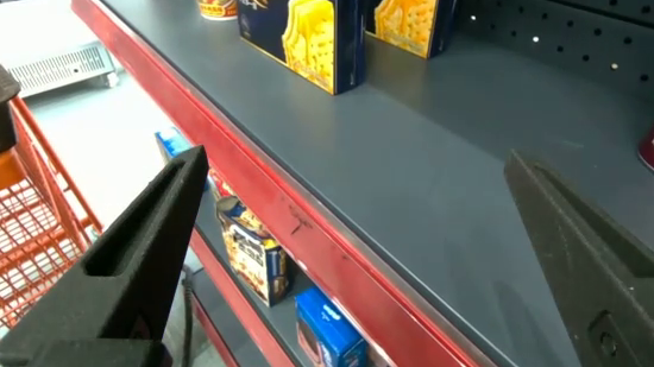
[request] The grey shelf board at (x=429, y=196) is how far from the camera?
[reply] 286 millimeters
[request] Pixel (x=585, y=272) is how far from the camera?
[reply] 85 millimeters
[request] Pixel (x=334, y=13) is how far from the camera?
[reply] 330 millimeters
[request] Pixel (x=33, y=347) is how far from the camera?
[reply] 64 millimeters
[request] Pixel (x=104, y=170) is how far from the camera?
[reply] 1520 millimeters
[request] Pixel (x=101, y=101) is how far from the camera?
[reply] 1790 millimeters
